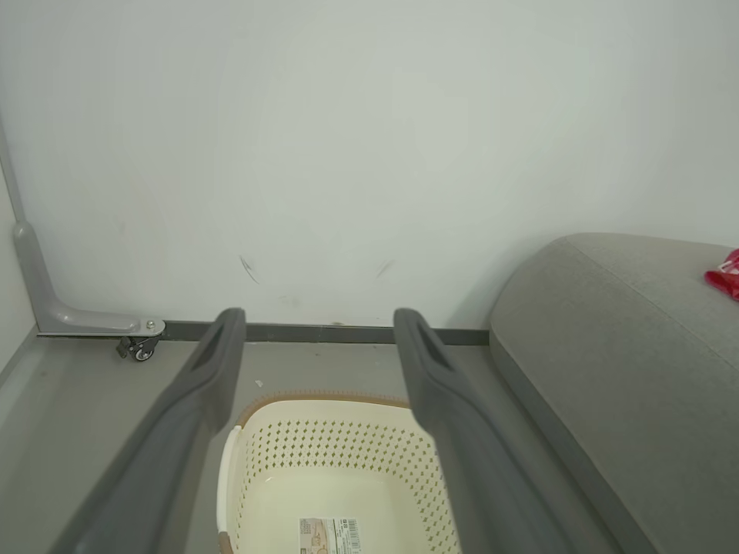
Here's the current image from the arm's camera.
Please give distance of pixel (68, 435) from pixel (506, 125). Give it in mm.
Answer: 800
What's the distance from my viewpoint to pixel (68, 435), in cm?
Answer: 49.5
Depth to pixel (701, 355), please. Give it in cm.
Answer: 46.5
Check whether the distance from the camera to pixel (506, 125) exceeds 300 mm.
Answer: Yes.
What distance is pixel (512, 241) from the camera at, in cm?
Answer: 74.9
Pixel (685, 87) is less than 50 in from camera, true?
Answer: Yes.
